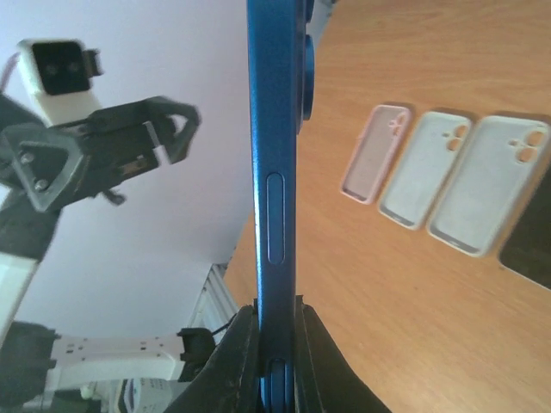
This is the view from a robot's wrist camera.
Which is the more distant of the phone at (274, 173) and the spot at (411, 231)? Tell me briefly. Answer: The spot at (411, 231) is the more distant one.
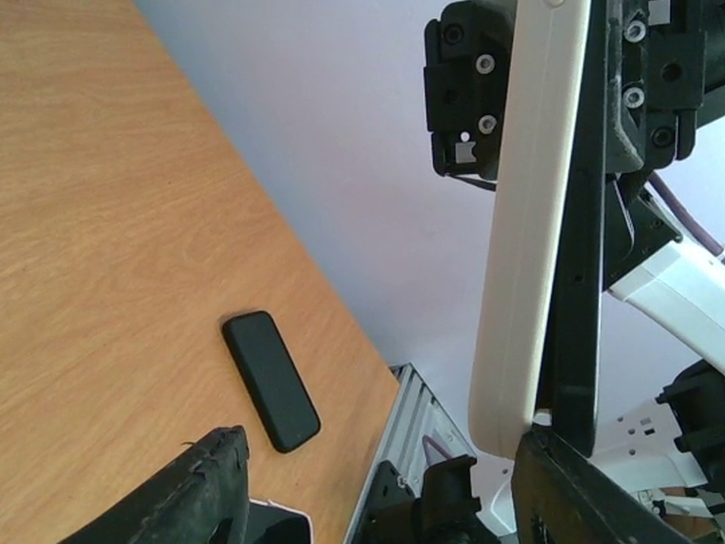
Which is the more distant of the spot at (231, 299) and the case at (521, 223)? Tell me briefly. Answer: The spot at (231, 299) is the more distant one.
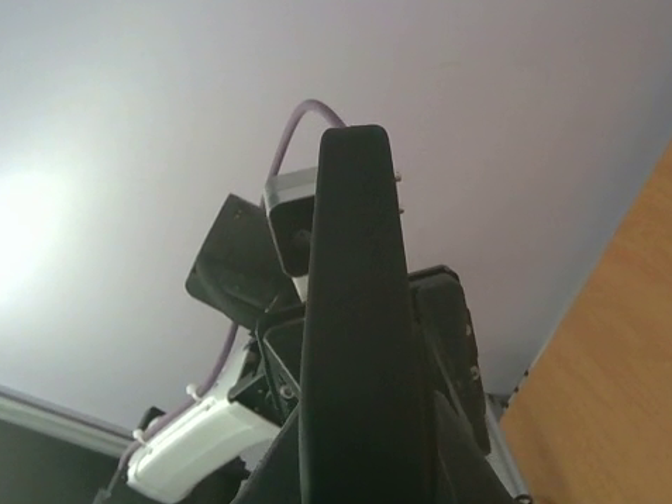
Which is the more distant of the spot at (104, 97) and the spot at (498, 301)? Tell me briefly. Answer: The spot at (498, 301) is the more distant one.
